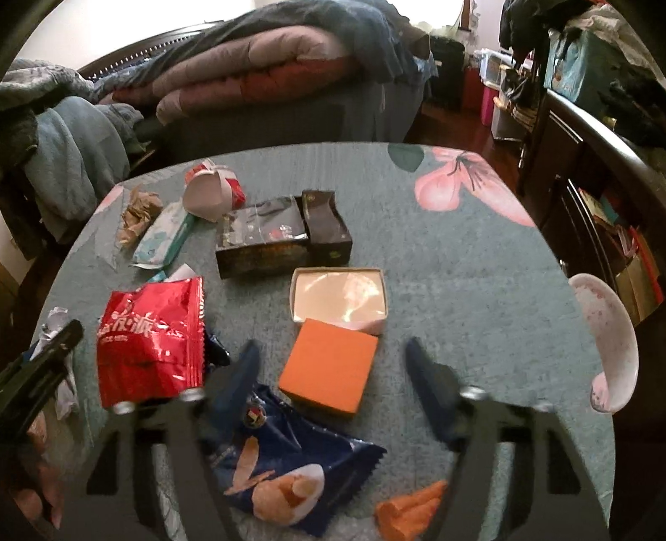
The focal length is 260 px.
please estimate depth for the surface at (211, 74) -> Roughly 41.1 cm
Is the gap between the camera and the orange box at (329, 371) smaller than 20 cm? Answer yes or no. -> Yes
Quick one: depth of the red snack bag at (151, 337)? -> Roughly 10.5 cm
